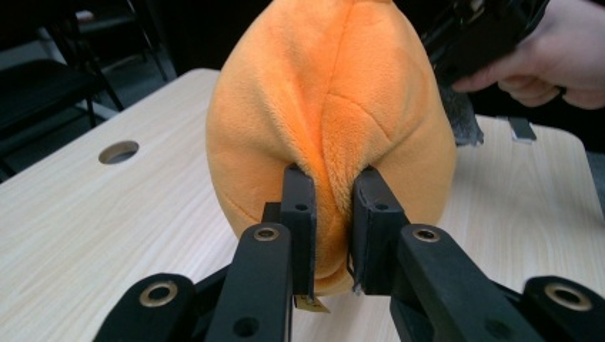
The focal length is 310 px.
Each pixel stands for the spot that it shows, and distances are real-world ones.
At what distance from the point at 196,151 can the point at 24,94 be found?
106.4 cm

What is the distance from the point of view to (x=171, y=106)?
0.49 metres

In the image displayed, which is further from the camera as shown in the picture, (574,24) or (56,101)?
(56,101)

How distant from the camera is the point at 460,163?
0.35m

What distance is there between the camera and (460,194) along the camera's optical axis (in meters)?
0.32

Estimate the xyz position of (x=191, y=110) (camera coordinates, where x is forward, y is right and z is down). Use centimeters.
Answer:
(47.5, -17.0, -9.3)

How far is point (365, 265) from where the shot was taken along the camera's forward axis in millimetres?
81

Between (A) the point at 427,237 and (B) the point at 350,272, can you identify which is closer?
(A) the point at 427,237

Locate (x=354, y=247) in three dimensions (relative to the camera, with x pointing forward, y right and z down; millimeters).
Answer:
(90, 15, 22)

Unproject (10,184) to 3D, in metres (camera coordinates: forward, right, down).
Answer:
(0.364, -0.346, 0.016)

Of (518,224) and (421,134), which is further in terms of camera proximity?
(518,224)

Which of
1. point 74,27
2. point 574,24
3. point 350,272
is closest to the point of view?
point 350,272

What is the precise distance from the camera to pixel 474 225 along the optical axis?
11.25 inches

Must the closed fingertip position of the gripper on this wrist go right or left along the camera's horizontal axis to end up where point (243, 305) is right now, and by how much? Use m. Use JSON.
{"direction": "left", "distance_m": 0.019}

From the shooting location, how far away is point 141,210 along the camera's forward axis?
0.32m

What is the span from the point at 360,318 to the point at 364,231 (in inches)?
7.02

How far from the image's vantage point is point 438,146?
116 mm

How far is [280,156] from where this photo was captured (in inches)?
3.96

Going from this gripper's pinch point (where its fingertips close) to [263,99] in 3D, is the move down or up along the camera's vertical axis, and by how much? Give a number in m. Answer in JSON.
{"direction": "up", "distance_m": 0.030}

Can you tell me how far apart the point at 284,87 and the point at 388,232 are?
0.05 m

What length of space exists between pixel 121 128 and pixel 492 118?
0.52m

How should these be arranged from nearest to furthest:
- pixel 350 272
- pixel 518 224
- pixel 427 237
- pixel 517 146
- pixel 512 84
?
pixel 427 237
pixel 350 272
pixel 512 84
pixel 518 224
pixel 517 146

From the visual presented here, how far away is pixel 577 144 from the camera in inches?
14.35

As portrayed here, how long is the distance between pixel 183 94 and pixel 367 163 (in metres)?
0.49

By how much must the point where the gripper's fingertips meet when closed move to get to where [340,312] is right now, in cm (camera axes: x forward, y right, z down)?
(11.9, 1.9, 9.9)

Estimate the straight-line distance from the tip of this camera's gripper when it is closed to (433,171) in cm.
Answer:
4.2

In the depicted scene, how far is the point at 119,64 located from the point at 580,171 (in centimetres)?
255.0
